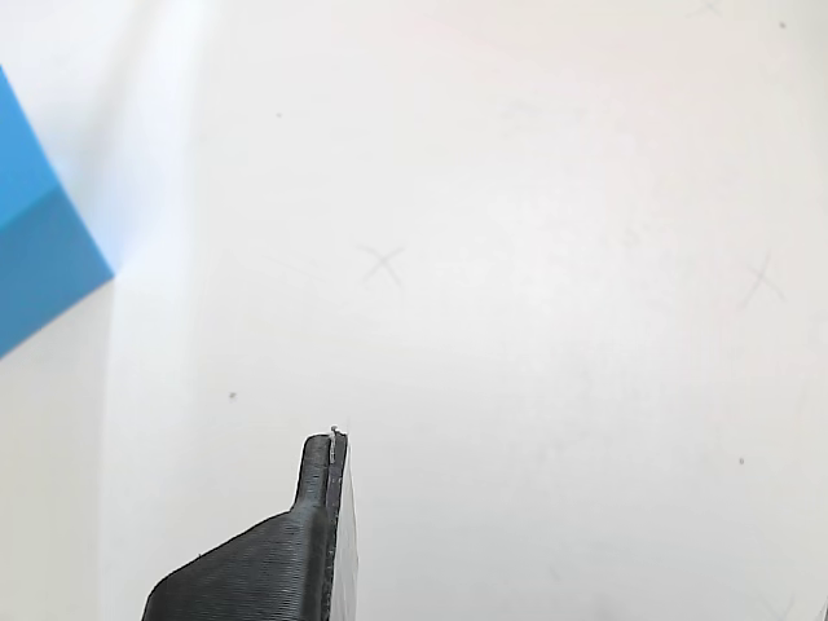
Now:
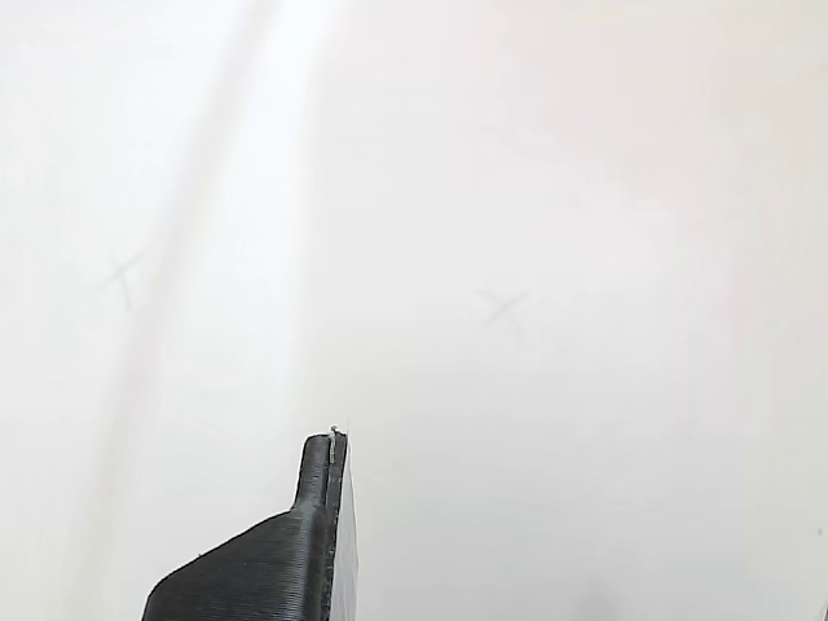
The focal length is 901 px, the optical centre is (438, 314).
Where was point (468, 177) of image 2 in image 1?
[342, 152]
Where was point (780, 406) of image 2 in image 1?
[672, 346]
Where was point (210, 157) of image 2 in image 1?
[102, 156]
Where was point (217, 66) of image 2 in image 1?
[108, 74]
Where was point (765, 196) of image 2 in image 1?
[640, 145]
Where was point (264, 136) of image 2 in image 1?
[151, 133]
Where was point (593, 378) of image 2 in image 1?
[473, 330]
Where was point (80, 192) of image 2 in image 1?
out of view
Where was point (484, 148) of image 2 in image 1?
[356, 124]
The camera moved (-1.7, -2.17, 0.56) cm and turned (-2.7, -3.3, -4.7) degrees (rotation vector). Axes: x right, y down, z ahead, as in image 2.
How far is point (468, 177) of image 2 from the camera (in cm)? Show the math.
Same point in image 1: (342, 152)
Lens distortion: small
With the camera's turn undone = (342, 152) rotated by (2.7, 3.3, 4.7) degrees = (409, 103)
Parallax in y = 103 - 177 = -74 px
Pixels from centre = 103 - 314 = -211 px
Depth = (focal length × move down - pixels from centre × move ahead) / parallax = (901 × (-2.17) - (-211) × 0.56) / (-74) = (-1955.17 - (-118.16)) / (-74) = -1837.01 / (-74) = 24.8 cm
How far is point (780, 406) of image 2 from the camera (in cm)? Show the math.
Same point in image 1: (672, 346)
Lens distortion: too large to triangulate
Depth by eye ≈ 22.2 cm
